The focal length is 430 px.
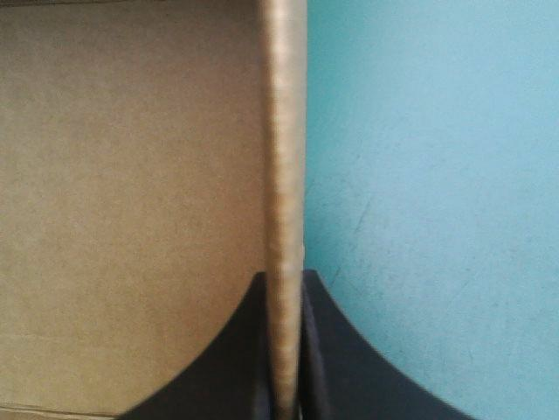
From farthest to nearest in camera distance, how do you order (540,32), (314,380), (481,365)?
(540,32) > (481,365) > (314,380)

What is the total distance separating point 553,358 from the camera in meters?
0.279

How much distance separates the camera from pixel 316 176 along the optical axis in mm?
341

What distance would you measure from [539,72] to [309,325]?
1.105 feet

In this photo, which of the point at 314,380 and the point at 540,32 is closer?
the point at 314,380

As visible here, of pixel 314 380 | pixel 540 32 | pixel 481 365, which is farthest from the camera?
pixel 540 32

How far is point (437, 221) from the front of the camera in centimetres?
31.6

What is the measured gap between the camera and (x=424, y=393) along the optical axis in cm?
6.6

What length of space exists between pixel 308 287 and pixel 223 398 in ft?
0.149

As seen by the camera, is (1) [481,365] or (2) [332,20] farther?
(2) [332,20]

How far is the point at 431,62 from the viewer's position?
353mm

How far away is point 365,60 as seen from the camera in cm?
36.3

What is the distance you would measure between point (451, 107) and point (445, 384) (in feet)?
0.660

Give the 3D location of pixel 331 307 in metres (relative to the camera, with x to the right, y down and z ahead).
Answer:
(0.012, 0.026, 0.097)

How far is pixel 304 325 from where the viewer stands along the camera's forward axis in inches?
3.55

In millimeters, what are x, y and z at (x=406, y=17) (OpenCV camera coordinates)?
(109, -146, 369)

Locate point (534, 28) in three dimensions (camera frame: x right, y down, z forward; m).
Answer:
(0.204, -0.129, 0.348)

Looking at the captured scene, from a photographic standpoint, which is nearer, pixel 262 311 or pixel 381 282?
pixel 262 311

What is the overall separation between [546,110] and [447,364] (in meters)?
0.200

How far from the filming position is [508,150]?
323 millimetres

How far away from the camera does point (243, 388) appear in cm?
6.7

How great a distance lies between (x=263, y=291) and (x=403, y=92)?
28.5 centimetres

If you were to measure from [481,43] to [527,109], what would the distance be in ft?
0.216
